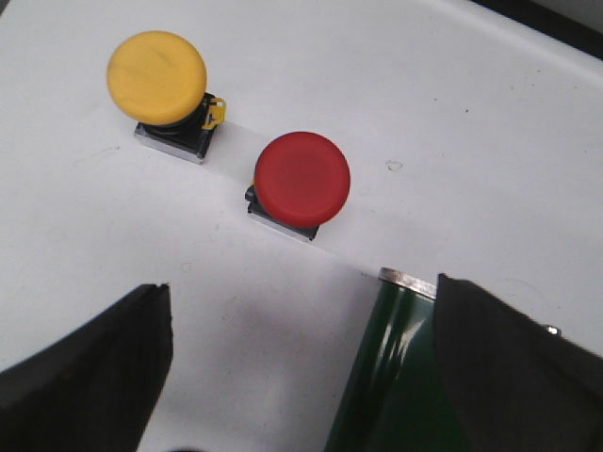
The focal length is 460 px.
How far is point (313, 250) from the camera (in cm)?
25.1
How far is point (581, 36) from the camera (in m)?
0.29
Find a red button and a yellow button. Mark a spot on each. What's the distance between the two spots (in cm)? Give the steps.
Red button: at (302, 171), depth ~ 18.1 cm
Yellow button: at (155, 71), depth ~ 18.2 cm
Gap across the image ~ 7.0 cm
Depth gap = 18.2 - 18.1 = 0.1 cm
Straight-line distance = sqrt(gap across the image**2 + depth gap**2) = sqrt(7.0**2 + 0.1**2) = 7.0 cm
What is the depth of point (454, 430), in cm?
17.4
